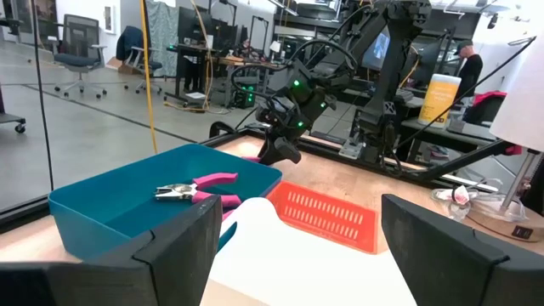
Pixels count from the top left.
measured fingertip distance to the orange tray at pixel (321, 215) (cm): 35
